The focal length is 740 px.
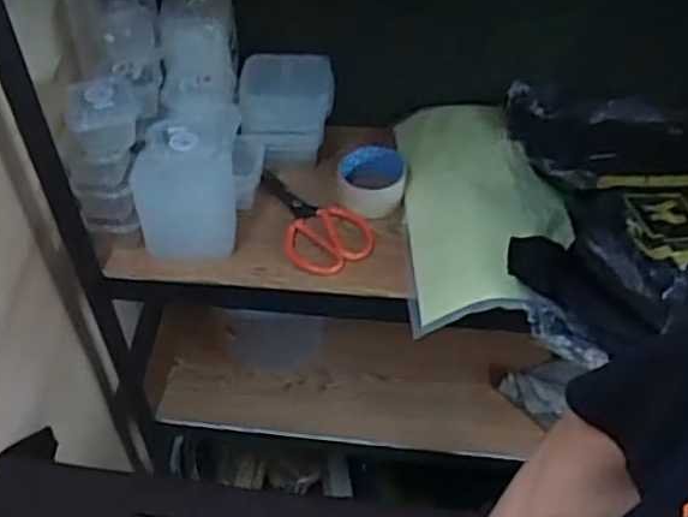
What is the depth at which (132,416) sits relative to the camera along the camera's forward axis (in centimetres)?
125.2

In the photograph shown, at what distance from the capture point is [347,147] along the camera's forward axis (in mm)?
1057

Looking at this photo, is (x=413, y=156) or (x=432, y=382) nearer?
(x=413, y=156)

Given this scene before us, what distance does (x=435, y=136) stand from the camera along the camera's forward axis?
0.962 metres

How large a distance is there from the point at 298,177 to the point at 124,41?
0.273 metres

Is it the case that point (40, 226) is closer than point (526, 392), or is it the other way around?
point (40, 226)

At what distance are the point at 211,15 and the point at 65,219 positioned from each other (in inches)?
11.47

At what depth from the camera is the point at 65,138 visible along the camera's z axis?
2.462 feet

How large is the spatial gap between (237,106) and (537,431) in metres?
0.649

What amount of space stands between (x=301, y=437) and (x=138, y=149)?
53.7cm

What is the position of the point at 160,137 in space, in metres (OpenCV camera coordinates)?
(-0.207, -0.136, 0.825)

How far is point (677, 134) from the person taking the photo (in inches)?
39.90

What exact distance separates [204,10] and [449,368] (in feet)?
2.161

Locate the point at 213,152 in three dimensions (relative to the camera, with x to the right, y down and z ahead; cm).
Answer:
(-14.6, -11.7, 81.9)

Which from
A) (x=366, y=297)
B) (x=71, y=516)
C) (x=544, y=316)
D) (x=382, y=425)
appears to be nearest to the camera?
(x=71, y=516)

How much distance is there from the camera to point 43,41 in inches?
36.14

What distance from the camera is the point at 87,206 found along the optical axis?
0.840 meters

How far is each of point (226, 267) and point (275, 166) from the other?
17.4 cm

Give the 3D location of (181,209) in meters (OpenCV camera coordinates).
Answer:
(-0.184, -0.055, 0.830)

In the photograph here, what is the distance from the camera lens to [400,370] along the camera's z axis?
121.0 cm

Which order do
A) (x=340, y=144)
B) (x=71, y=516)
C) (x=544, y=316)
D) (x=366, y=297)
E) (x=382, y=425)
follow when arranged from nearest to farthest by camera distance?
(x=71, y=516), (x=544, y=316), (x=366, y=297), (x=340, y=144), (x=382, y=425)

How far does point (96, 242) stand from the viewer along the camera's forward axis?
875 mm

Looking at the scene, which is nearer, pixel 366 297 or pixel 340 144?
pixel 366 297
